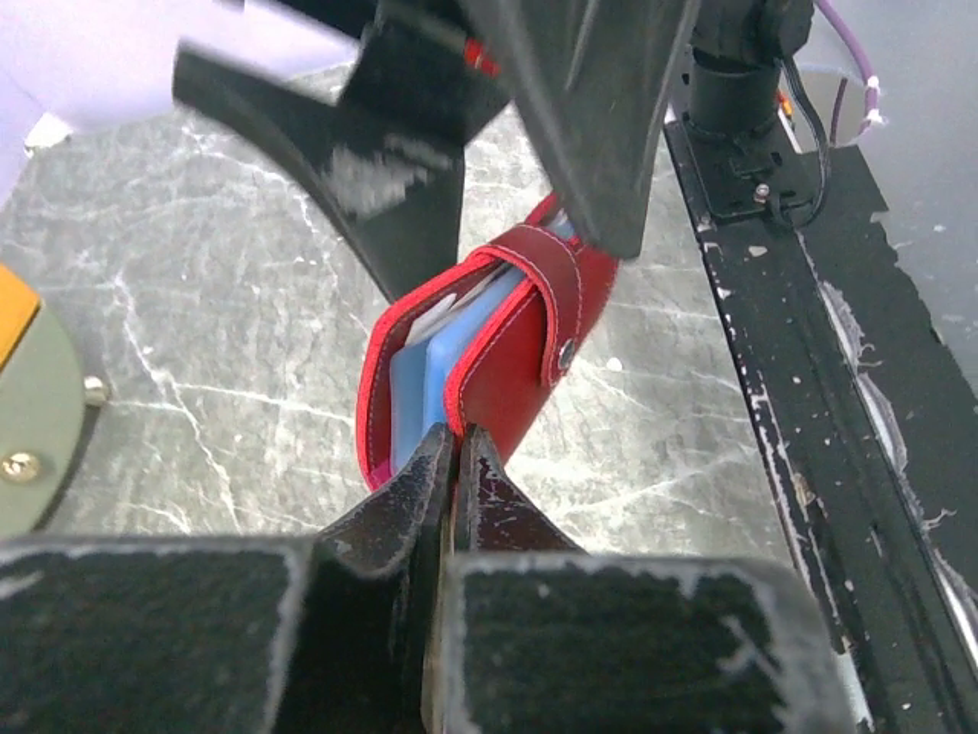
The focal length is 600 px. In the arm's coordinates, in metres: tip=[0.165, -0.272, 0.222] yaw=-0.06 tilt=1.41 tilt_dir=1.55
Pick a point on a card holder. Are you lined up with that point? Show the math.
Card holder: at (497, 344)
Where the gripper would land, going straight down: (582, 597)
Error right in the picture ≈ 0.005 m (measured parallel to the ground, though from here the point appears left of the landing spot)
Error up in the picture ≈ 0.020 m
Picture right, in the arm's axes = (cos(yaw), sin(yaw)) = (cos(-0.06), sin(-0.06)) = (0.998, -0.060)
Picture up, in the arm's axes = (-sin(yaw), cos(yaw)) = (0.060, 0.998)
Move = error right · picture right + error up · picture up = 0.005 · (0.998, -0.060) + 0.020 · (0.060, 0.998) = (0.006, 0.020) m
Target = tip + move = (0.165, -0.272) + (0.006, 0.020) = (0.171, -0.252) m
Distance to move = √(0.006² + 0.020²) = 0.021 m
Lined up (within 0.02 m)? 0.021 ≥ 0.02, so no
